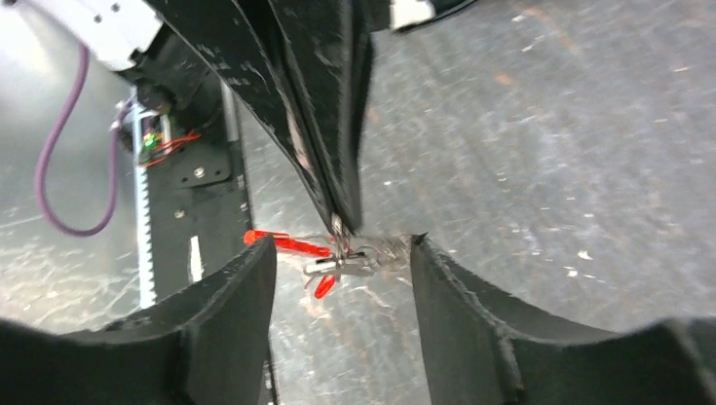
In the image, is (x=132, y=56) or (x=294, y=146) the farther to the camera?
(x=132, y=56)

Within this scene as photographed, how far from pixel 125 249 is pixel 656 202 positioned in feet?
1.970

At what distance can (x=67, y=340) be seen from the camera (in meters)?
0.043

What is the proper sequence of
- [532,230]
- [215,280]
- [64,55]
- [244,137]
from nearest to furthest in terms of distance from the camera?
[215,280] → [532,230] → [244,137] → [64,55]

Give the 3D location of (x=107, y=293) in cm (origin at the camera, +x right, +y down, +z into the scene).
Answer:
(-27.7, 10.1, 45.8)

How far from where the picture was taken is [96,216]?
485 millimetres

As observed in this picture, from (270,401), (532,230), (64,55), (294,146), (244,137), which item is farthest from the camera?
(64,55)

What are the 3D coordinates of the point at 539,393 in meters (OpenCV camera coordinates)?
(0.024, 0.025, 0.056)

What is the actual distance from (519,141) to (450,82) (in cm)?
11.2

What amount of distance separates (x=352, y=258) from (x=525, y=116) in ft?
1.324

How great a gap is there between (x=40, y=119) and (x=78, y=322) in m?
0.271

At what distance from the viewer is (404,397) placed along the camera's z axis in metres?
0.423

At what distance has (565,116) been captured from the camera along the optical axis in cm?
50.8

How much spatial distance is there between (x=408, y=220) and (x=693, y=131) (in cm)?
35.2

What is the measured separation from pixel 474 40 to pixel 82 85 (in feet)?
1.690

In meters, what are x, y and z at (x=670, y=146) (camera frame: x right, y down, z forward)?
(0.363, -0.065, 0.494)

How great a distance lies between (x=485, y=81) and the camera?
52.5 centimetres

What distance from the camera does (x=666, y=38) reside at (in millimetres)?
536

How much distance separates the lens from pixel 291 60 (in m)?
0.120

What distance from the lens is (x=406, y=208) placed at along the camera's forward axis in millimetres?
480

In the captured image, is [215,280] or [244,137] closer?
[215,280]

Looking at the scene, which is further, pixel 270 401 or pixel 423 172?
pixel 423 172

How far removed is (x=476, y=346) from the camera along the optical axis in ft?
0.251
